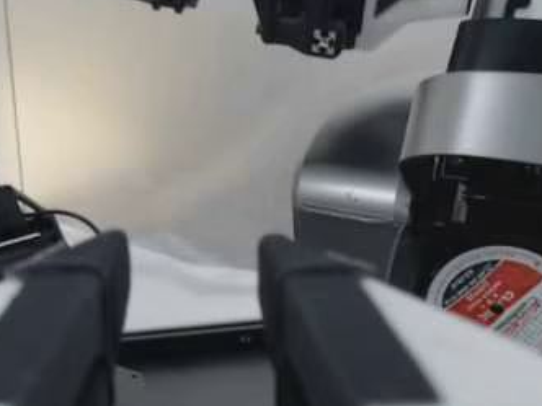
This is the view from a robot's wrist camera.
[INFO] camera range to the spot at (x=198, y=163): 1.107 meters
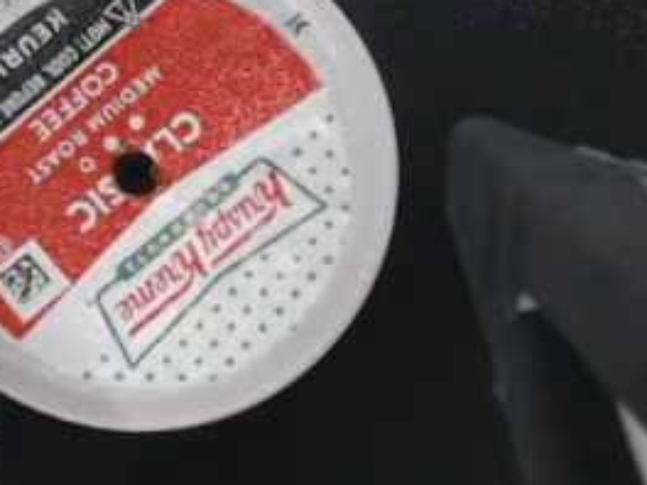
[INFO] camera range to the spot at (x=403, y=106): 0.193 meters
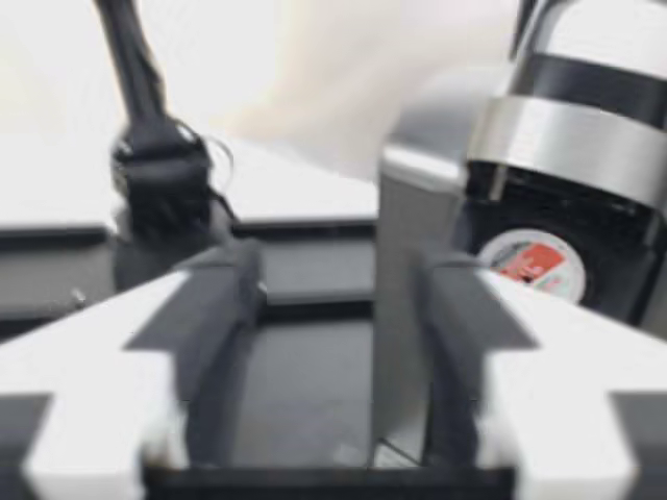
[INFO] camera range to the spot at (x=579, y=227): 0.328 meters
